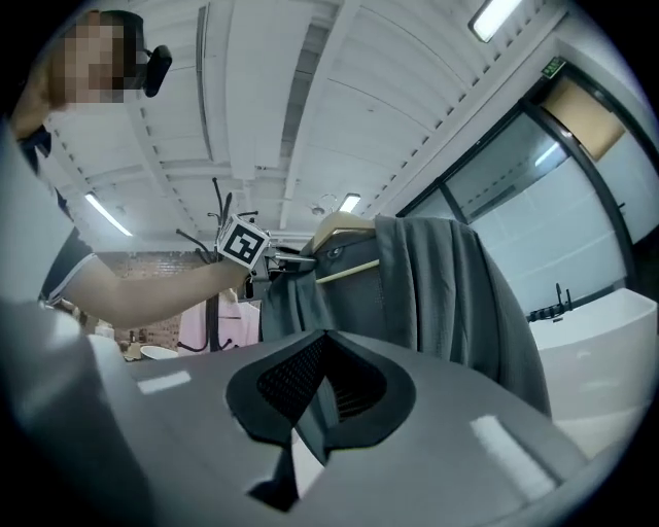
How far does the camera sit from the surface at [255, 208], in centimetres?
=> 240.8
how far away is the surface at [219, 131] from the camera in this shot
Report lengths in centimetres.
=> 96.8
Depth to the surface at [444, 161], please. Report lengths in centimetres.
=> 160.0
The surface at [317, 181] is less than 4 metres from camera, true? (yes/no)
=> Yes.
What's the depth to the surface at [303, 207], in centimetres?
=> 255.7
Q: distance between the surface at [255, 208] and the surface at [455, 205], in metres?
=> 3.050
